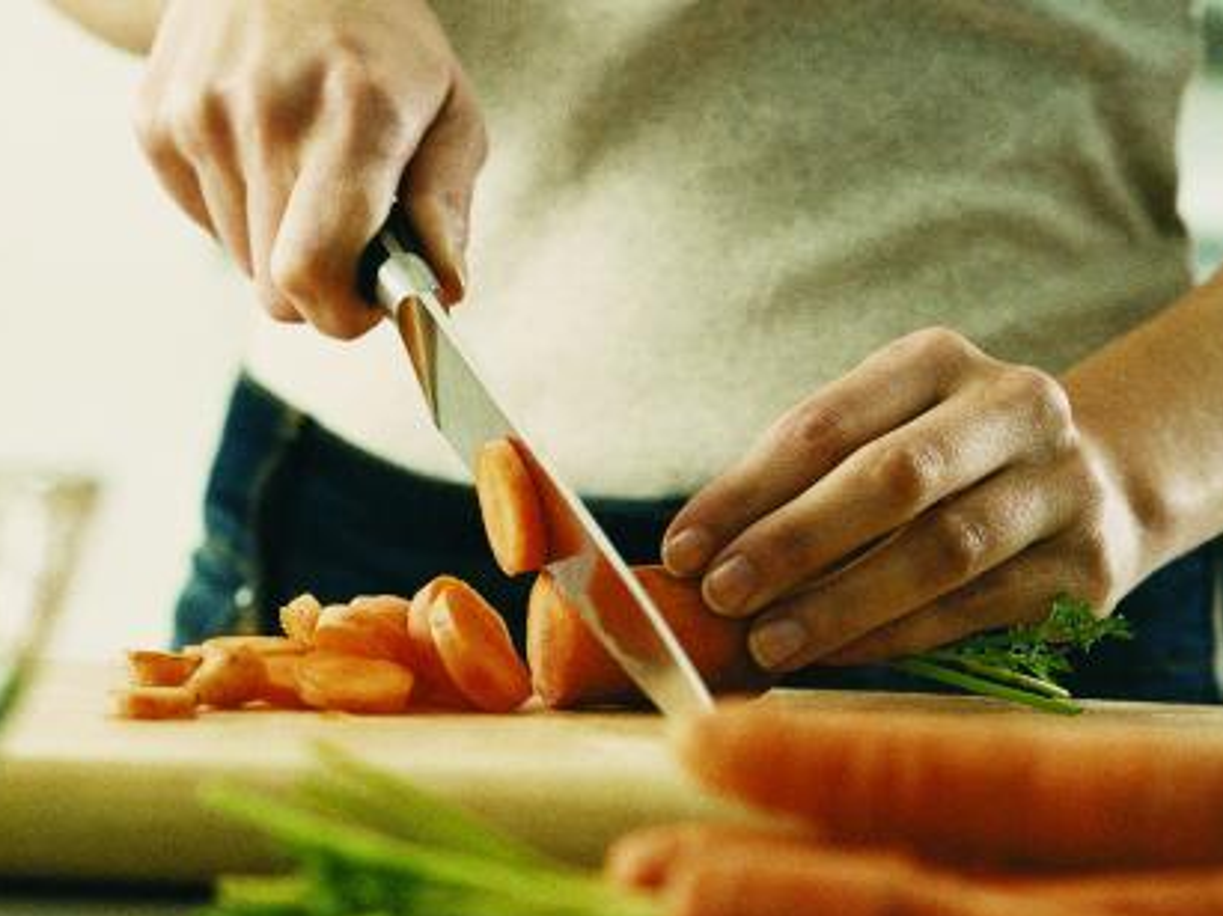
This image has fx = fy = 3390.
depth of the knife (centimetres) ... 111
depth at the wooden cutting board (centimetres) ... 94
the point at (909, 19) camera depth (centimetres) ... 146
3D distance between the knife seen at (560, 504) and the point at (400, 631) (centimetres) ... 14
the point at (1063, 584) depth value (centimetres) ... 127
